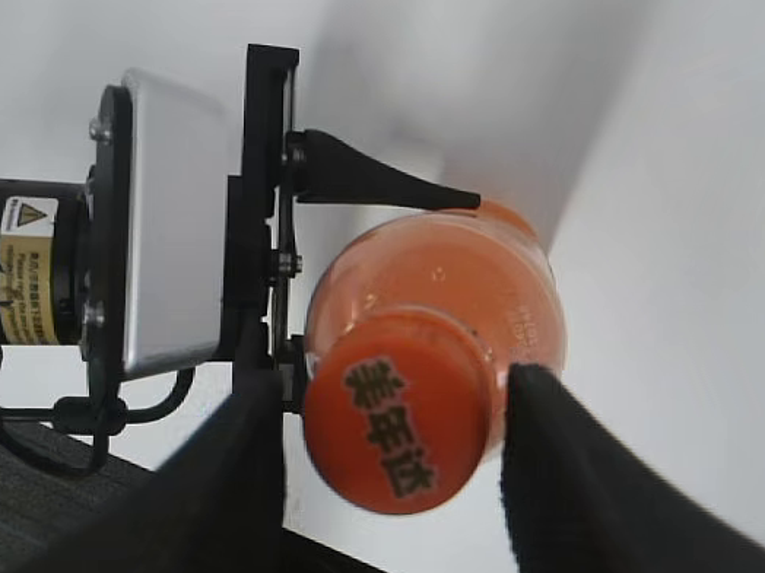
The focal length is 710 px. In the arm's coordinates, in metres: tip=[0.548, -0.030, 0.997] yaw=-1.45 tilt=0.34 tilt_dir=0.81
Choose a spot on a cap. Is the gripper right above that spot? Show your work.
Cap: at (396, 429)
Spot straight below the gripper: (395, 424)
Error right in the picture ~ 0.003 m
Error up in the picture ~ 0.005 m
Picture right, in the arm's axes = (cos(yaw), sin(yaw)) = (cos(-1.45), sin(-1.45)) = (0.121, -0.993)
Picture up, in the arm's axes = (-sin(yaw), cos(yaw)) = (0.993, 0.121)
Move = error right * picture right + error up * picture up = 0.003 * (0.121, -0.993) + 0.005 * (0.993, 0.121) = (0.005, -0.002) m
Target = tip + move = (0.548, -0.030) + (0.005, -0.002) = (0.553, -0.032) m
Distance to move = sqrt(0.005**2 + (-0.002)**2) = 0.005 m
Lined up (within 0.02 m)? 0.005 < 0.02, so yes
